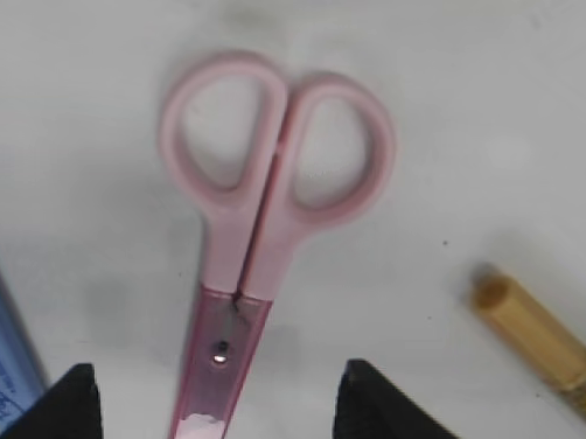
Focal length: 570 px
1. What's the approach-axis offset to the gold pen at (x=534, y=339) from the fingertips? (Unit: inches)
Around 0.7 inches
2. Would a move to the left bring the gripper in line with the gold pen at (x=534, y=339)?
Nope
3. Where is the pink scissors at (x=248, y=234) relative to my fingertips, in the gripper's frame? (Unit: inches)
0.3 inches to the right / 0.9 inches up / 0.9 inches forward
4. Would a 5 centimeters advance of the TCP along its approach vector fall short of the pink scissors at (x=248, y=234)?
Nope
